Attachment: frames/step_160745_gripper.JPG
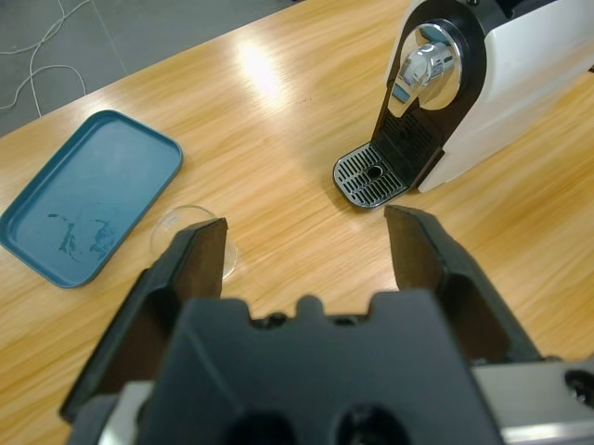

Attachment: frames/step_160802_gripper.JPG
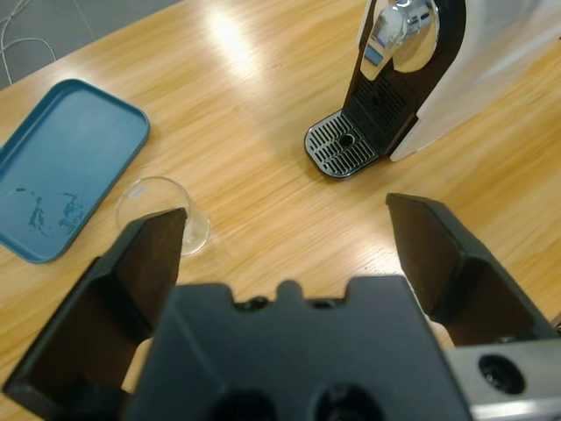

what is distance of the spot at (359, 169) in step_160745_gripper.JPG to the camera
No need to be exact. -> The camera is 0.36m from the spot at (359, 169) in step_160745_gripper.JPG.
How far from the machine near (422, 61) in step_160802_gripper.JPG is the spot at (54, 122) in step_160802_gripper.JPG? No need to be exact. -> Best guess: 0.46m.
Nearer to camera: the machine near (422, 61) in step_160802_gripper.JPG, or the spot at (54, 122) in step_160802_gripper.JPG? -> Pretty sure it's the machine near (422, 61) in step_160802_gripper.JPG.
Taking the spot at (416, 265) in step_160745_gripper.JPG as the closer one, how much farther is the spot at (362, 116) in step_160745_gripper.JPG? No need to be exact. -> The spot at (362, 116) in step_160745_gripper.JPG is farther by 0.32m.
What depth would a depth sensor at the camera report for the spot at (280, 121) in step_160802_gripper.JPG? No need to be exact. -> 0.37m, roughly.
